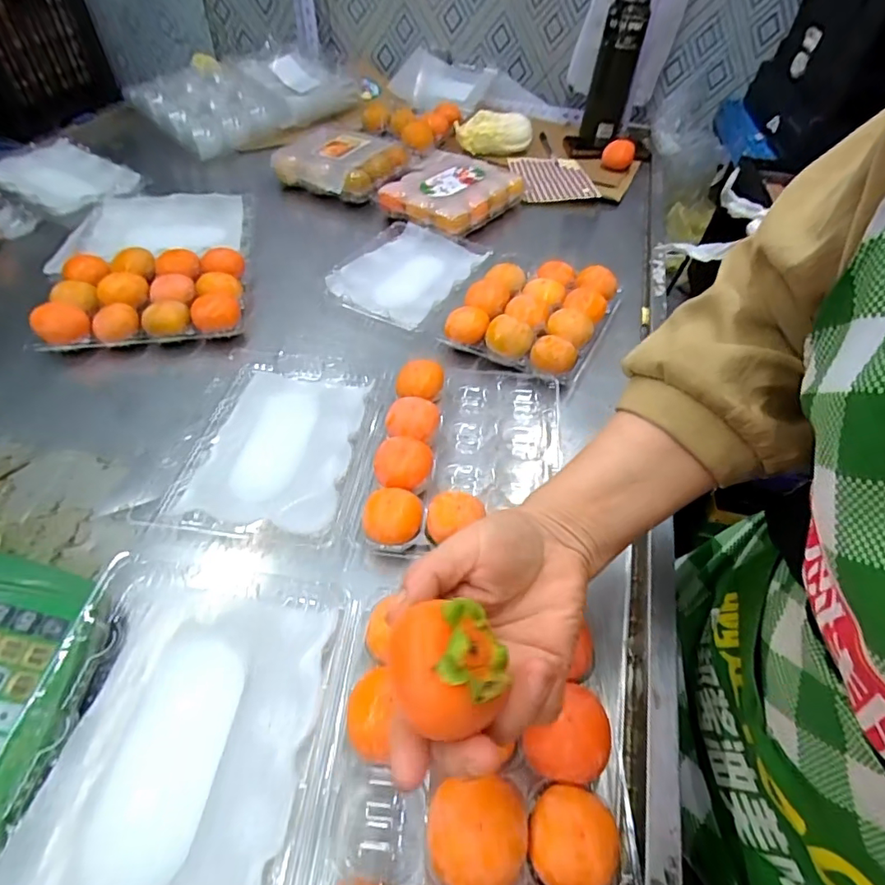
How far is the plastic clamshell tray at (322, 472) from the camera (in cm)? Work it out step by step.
Opposite edges: (193, 445), (558, 467)
True size ≈ 34.5 cm
Size in pixels = sqrt((558 - 193)^2 + (467 - 445)^2) = 366 px
Focal length ≈ 500 px
Distance from the camera = focal length * true size / size in pixels = 500 * 34.5 / 366 = 47.1 cm
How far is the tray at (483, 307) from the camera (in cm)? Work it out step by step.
Opposite edges: (344, 263), (600, 337)
True size ≈ 34.3 cm
Size in pixels = sqrt((600 - 344)^2 + (337 - 263)^2) = 266 px
Distance from the camera = focal length * true size / size in pixels = 500 * 34.3 / 266 = 64.5 cm
